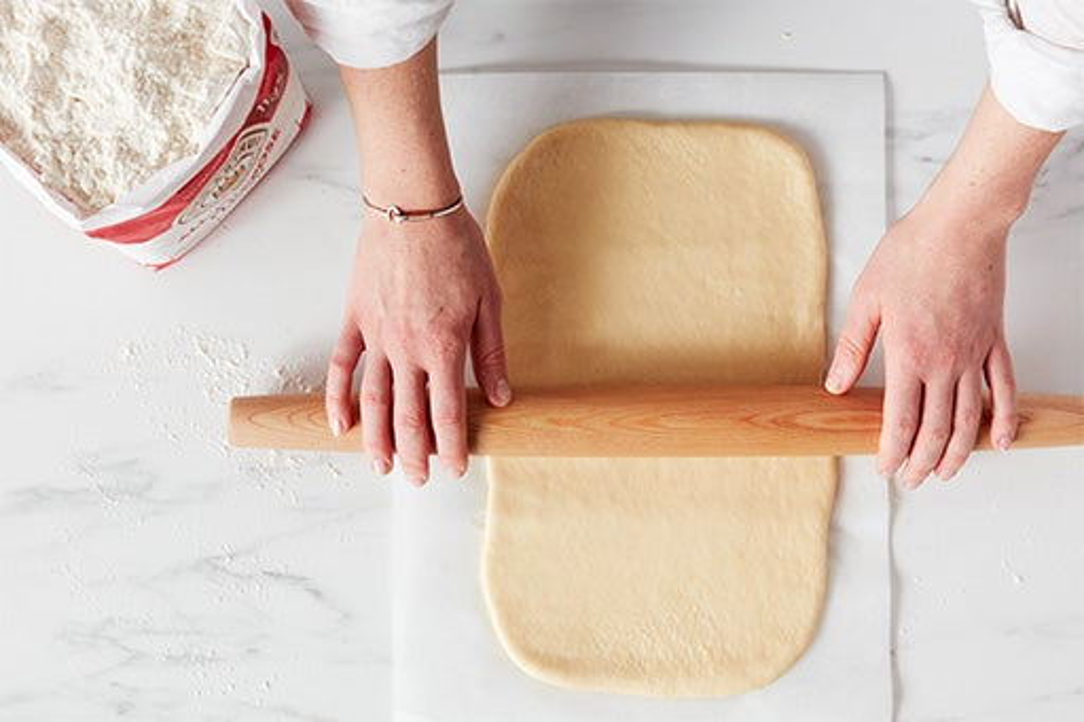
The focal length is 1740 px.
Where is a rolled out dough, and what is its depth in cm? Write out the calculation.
Location: (657, 314)
Endpoints: (657, 691), (661, 123)
Size in pixels = √((661 - 657)² + (691 - 123)²) = 568 px
Actual size ≈ 37.0 cm
Distance from the camera = focal length × actual size / size in pixels = 1740 × 37.0 / 568 = 113.3 cm
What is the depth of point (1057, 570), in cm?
116.3
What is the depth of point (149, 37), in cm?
101.9
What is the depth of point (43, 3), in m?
1.017
